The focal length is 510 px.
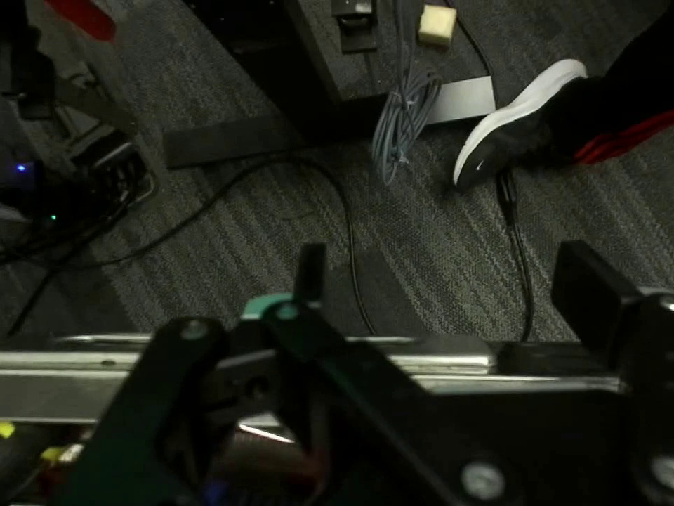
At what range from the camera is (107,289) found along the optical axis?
4.150 feet

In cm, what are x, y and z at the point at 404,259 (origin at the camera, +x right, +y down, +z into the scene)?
(15.5, 1.5, 118.0)

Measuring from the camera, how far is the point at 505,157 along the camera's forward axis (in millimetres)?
1122

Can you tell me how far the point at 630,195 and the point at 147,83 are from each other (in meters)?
1.163

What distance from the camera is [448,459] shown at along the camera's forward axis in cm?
7.1

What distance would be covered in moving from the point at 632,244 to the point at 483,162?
389 mm

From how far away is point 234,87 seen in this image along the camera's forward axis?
1240mm

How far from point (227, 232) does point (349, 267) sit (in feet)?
0.976

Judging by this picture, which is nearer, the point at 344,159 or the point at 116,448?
the point at 116,448

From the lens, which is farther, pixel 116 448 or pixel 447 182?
pixel 447 182

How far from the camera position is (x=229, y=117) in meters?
1.238

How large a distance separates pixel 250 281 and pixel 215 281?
0.084m

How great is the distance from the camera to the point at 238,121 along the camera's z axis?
1.229 m

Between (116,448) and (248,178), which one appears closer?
(116,448)

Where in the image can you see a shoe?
(517, 119)

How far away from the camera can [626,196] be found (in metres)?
1.129

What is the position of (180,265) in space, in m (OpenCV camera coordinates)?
(-0.365, 0.029, 1.238)

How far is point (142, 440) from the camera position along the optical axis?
8.4cm
